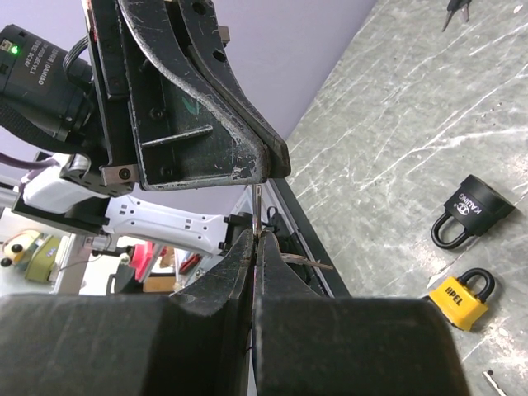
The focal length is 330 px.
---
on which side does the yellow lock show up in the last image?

right

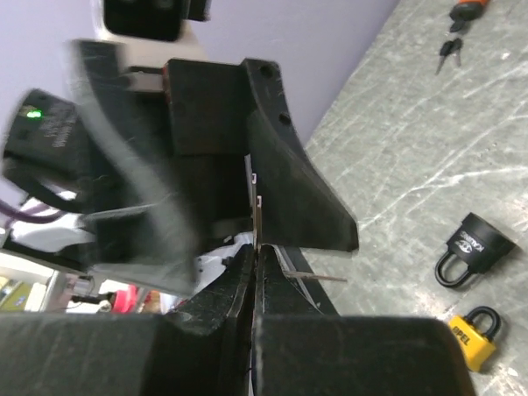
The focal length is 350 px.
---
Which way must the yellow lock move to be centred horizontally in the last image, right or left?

left

